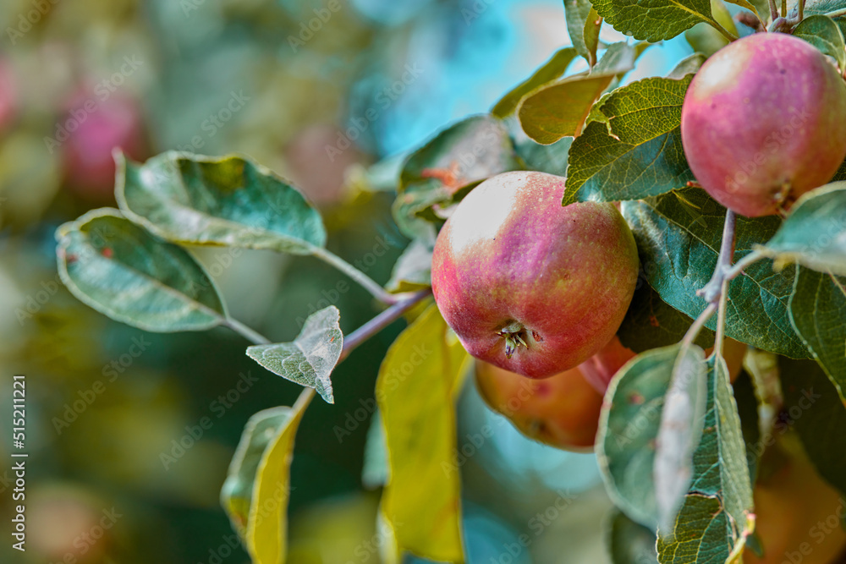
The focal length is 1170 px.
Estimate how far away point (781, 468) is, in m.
0.40
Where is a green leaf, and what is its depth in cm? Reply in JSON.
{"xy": [216, 204], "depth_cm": 40.4}
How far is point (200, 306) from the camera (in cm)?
40.4
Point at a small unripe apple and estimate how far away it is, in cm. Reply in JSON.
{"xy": [533, 273], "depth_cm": 30.9}
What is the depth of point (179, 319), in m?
0.40
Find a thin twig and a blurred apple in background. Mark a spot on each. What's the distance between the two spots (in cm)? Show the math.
Thin twig: pixel (380, 322), depth: about 36.7 cm
Blurred apple in background: pixel (545, 404), depth: about 40.5 cm
Offset across the image: about 6.3 cm
Depth offset = 40.5 - 36.7 = 3.8 cm
Total distance = sqrt(offset across the image^2 + depth offset^2) = sqrt(6.3^2 + 3.8^2) = 7.4 cm
